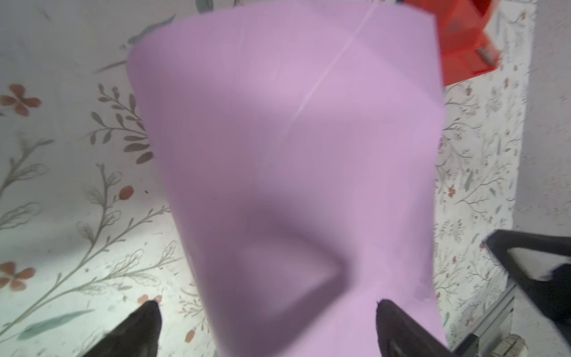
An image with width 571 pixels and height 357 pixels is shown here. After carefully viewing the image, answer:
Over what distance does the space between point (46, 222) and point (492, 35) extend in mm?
516

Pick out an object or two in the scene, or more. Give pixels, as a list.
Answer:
- dent (282, 263)

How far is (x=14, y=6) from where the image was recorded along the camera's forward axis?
90 mm

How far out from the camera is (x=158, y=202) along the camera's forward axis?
5.02 inches

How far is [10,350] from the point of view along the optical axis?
0.097 m

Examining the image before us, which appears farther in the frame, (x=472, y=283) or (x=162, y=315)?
(x=472, y=283)

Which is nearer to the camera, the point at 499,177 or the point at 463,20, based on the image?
the point at 463,20

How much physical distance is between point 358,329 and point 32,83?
0.636 feet

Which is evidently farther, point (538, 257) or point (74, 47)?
point (538, 257)

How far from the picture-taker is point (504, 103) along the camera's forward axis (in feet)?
1.287

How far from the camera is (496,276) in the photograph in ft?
1.543

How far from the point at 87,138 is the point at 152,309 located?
0.085m

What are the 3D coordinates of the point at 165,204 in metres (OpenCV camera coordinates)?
(-0.072, 0.015, 0.130)

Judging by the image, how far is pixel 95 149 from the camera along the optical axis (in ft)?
0.360

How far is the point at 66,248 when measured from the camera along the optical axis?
10.6cm

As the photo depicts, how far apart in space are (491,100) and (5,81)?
516 mm

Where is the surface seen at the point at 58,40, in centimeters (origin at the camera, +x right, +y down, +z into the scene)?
(-10.5, -6.0, 9.9)

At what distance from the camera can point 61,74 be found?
0.100 metres
